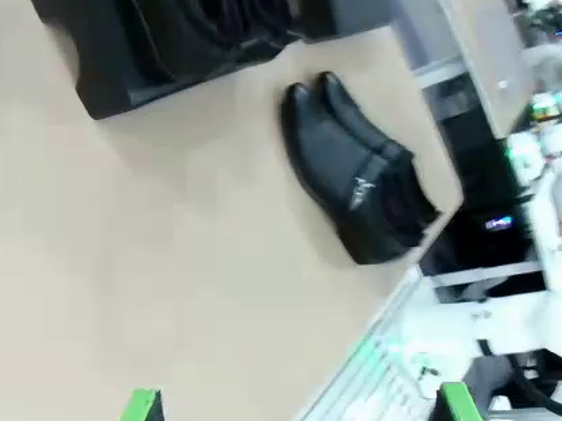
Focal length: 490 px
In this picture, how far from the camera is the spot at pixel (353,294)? 65.8 cm
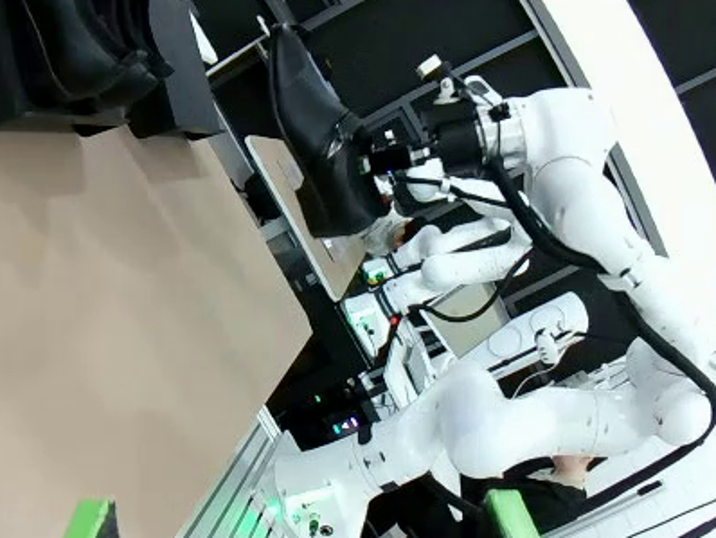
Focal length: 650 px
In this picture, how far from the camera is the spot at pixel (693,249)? 401.6 cm
